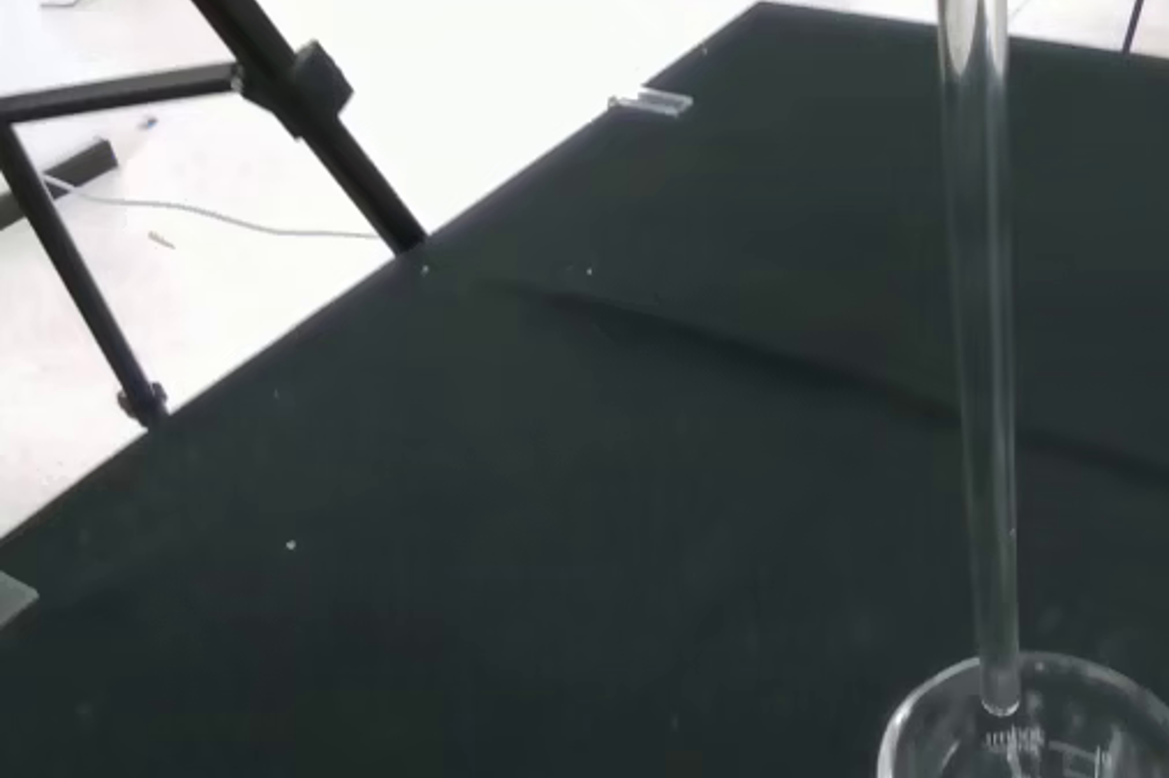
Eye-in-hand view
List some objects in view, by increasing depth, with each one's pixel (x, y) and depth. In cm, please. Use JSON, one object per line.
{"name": "clear plastic clip", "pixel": [15, 596], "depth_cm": 51.3}
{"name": "clear plastic clip", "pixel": [643, 100], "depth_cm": 79.9}

